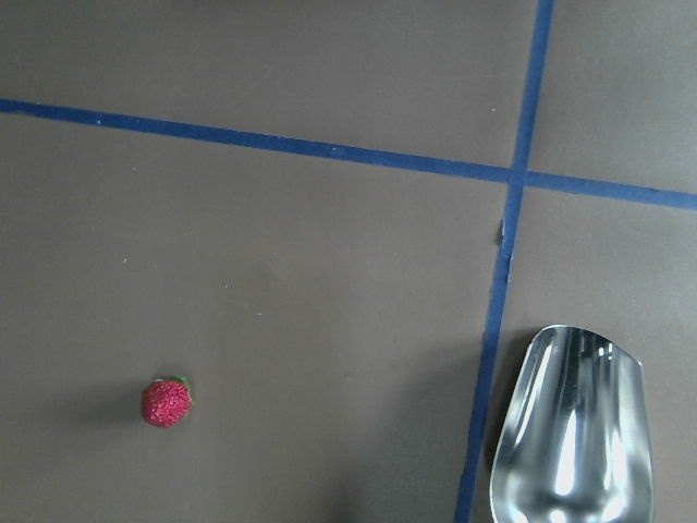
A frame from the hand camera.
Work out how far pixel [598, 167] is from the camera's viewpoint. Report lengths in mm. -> Its depth is about 325 mm.
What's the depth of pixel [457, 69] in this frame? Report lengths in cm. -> About 32.7 cm from the camera.
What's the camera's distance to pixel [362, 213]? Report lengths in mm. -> Close to 335 mm.
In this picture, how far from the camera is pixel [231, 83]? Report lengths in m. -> Approximately 0.336 m.
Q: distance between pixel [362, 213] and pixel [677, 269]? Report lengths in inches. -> That's roughly 8.2 in.
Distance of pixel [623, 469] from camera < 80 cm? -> yes
